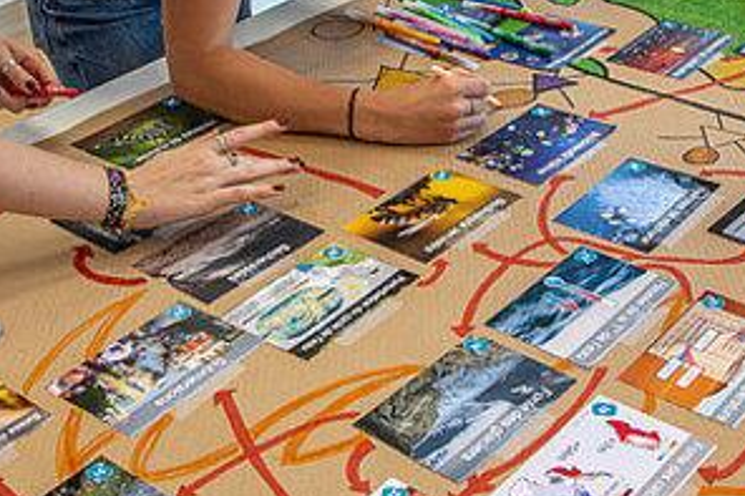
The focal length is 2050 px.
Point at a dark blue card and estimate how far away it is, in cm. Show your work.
Position in the image: (638, 205)
Edge pixels: (554, 220), (718, 187)
Size in pixels = sqrt((718 - 554)^2 + (220 - 187)^2) = 167 px
Real size ≈ 15.0 cm
Depth = focal length * real size / size in pixels = 2050 * 15.0 / 167 = 184.1 cm
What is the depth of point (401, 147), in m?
1.94
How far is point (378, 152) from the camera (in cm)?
193.3
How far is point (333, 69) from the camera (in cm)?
208.7
